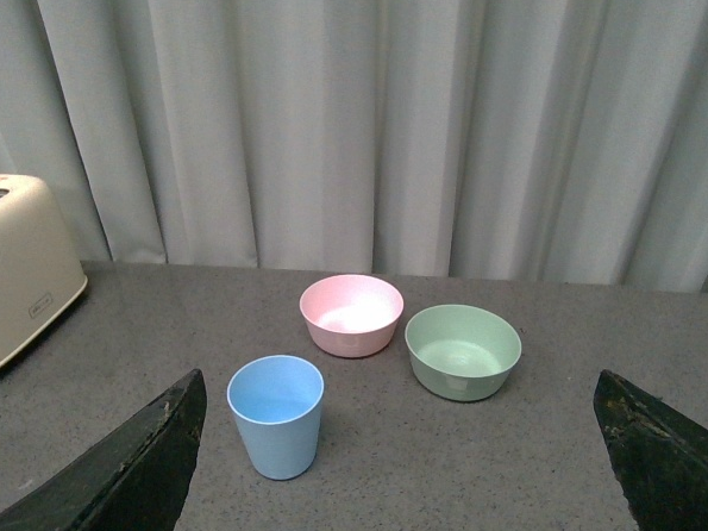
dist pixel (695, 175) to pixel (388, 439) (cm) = 53.5
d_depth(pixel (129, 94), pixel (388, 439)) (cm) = 17.0
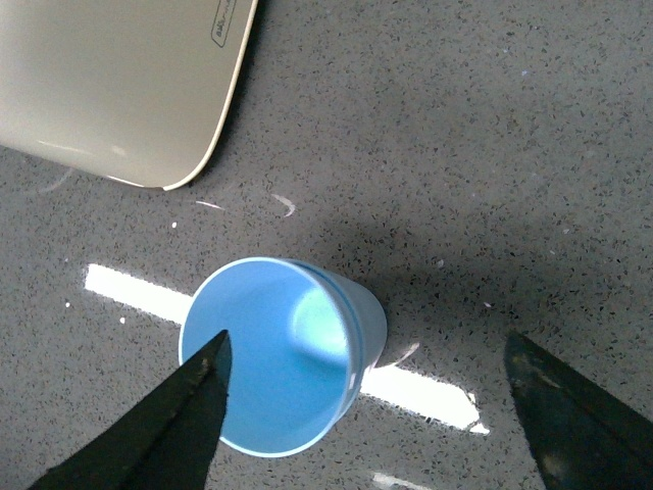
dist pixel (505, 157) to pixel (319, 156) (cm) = 11.3
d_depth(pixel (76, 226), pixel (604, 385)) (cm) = 14.1
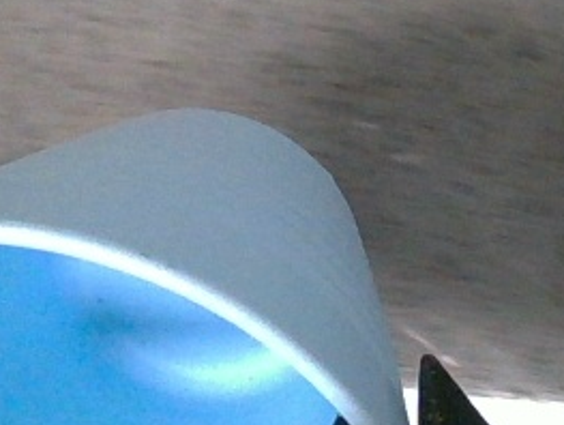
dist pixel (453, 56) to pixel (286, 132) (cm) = 4.9
